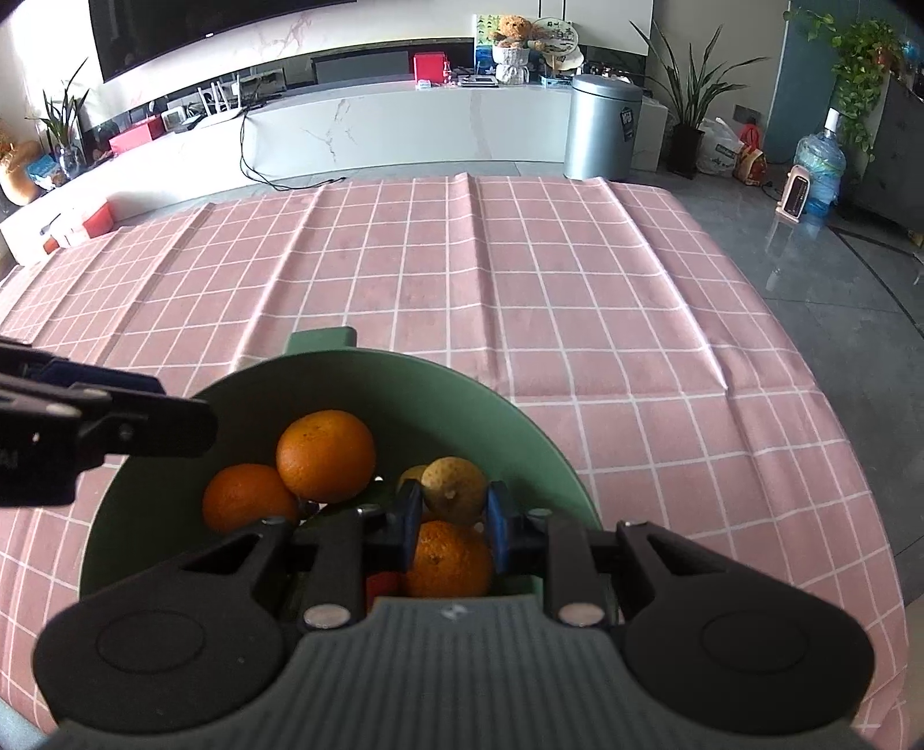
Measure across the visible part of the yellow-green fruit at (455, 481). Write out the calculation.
Physical span ≈ 2.1 cm
Endpoints: (443, 519), (463, 458)
Span in the image = √((463 - 443)² + (519 - 458)²) = 64 px
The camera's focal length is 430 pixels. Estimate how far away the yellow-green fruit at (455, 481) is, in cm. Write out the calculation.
Depth = focal length × physical span / span in the image = 430 × 2.1 / 64 = 14.1 cm
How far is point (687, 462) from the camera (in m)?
0.224
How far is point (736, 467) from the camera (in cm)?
21.9
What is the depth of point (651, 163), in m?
1.479
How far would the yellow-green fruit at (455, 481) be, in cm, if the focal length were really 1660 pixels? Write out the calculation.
Depth = focal length × physical span / span in the image = 1660 × 2.1 / 64 = 54.5 cm
